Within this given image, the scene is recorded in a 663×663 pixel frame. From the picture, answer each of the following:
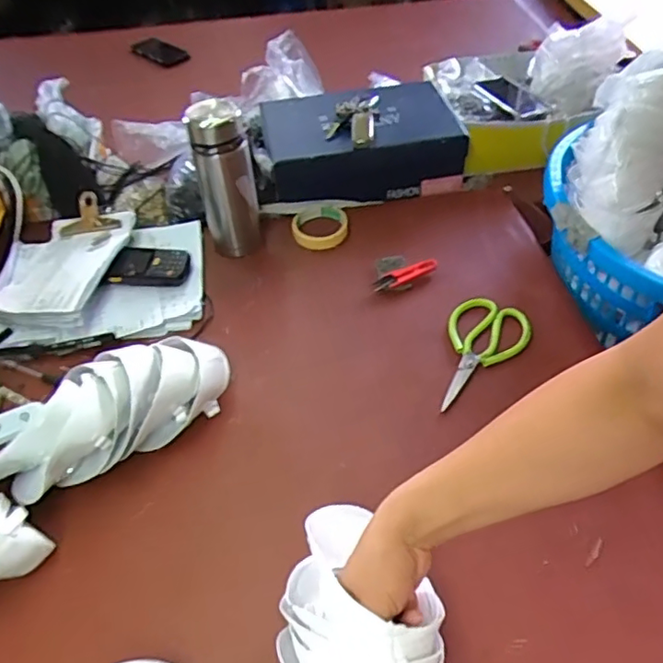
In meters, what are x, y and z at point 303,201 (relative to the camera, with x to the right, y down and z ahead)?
(-0.045, -0.211, 0.979)

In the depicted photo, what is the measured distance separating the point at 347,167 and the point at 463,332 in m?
0.330

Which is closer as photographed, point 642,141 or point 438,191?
point 642,141

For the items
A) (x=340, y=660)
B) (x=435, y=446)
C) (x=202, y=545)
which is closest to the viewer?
(x=340, y=660)

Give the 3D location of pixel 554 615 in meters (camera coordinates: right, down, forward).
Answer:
(0.212, 0.269, 0.573)

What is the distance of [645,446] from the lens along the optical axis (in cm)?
43.0

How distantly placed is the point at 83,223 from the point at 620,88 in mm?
801

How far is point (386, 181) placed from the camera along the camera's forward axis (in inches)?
38.23

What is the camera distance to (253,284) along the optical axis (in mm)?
883

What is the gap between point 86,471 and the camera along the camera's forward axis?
0.663 metres

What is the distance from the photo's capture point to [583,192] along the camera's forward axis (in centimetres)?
77.1

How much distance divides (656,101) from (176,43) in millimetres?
1244

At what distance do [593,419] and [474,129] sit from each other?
632 millimetres

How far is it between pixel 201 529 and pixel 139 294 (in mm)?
372

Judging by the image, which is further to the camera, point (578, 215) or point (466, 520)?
point (578, 215)

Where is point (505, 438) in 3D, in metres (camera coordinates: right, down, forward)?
(0.132, 0.081, 0.457)

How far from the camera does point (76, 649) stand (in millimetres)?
580

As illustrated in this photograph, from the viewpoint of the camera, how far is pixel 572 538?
0.607m

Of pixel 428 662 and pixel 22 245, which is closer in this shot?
pixel 428 662

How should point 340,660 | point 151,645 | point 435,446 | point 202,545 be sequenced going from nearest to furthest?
point 340,660
point 151,645
point 202,545
point 435,446

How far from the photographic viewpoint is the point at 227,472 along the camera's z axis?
69.1 cm

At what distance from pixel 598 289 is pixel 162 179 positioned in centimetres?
71.3

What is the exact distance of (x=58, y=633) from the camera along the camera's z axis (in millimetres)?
586
